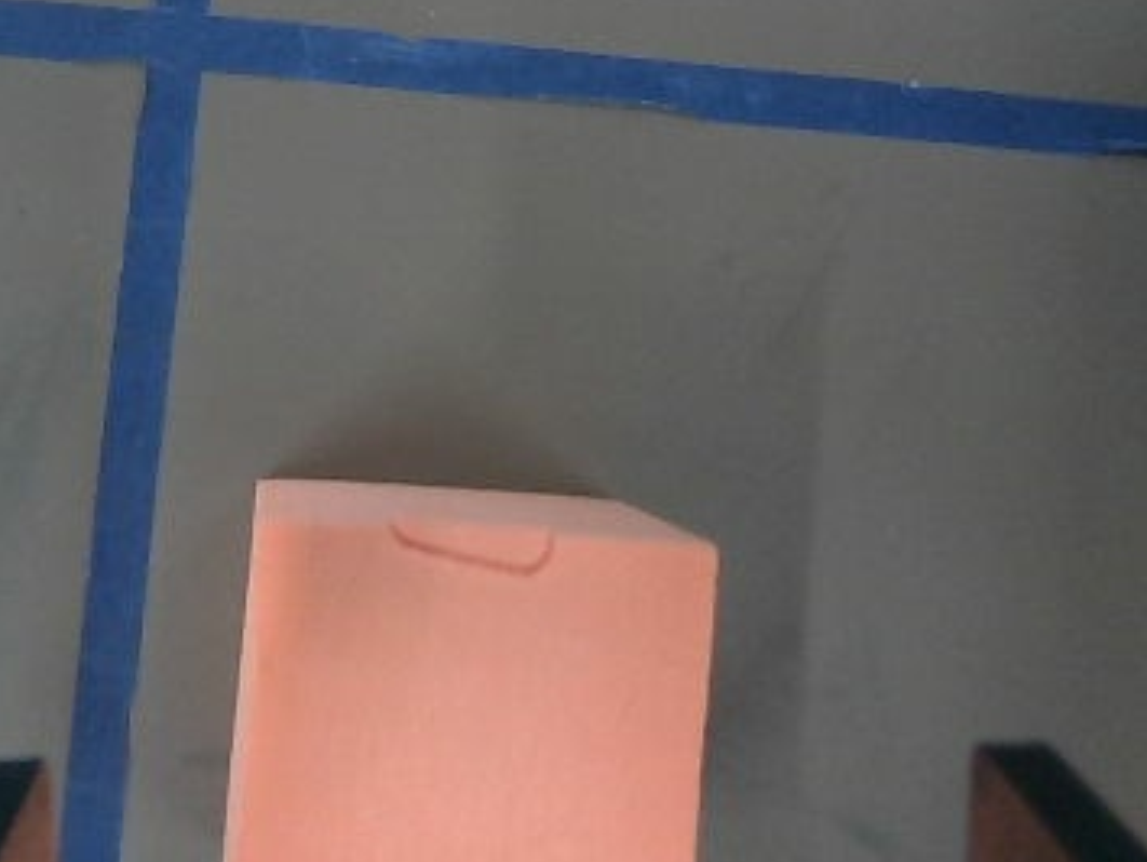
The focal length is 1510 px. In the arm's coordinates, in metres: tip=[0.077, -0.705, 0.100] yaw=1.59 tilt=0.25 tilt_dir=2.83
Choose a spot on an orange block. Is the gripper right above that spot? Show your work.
Orange block: at (471, 669)
Going straight down, the gripper lands at: (468, 735)
Error right in the picture ≈ 0.001 m
Error up in the picture ≈ 0.009 m
Picture right, in the arm's axes = (cos(yaw), sin(yaw)) = (cos(1.59), sin(1.59)) = (-0.019, 1.000)
Picture up, in the arm's axes = (-sin(yaw), cos(yaw)) = (-1.000, -0.019)
Move = error right × picture right + error up × picture up = 0.001 × (-0.019, 1.000) + 0.009 × (-1.000, -0.019) = (-0.009, 0.001) m
Goal = tip + move = (0.077, -0.705) + (-0.009, 0.001) = (0.068, -0.704) m
Distance to move = √((-0.009)² + 0.001²) = 0.009 m
Lined up (within 0.02 m)? 0.009 < 0.02, so yes
